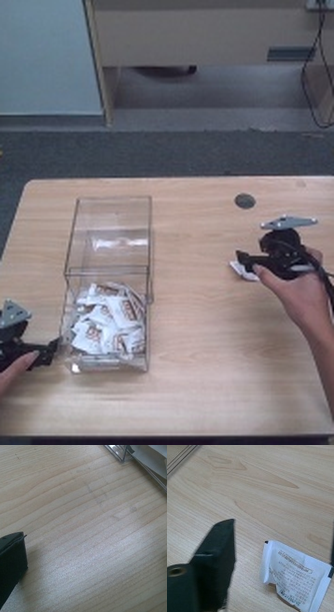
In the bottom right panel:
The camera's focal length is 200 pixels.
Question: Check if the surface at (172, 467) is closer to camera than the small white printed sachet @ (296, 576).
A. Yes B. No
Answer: B

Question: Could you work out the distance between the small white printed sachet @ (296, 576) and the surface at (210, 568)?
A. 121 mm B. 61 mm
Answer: A

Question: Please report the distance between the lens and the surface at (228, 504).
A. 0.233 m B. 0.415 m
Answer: A

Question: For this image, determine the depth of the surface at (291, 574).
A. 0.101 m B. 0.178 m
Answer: B

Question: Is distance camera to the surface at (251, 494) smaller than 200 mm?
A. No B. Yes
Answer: A

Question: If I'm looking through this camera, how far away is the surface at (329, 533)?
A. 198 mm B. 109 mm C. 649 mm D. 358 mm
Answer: A

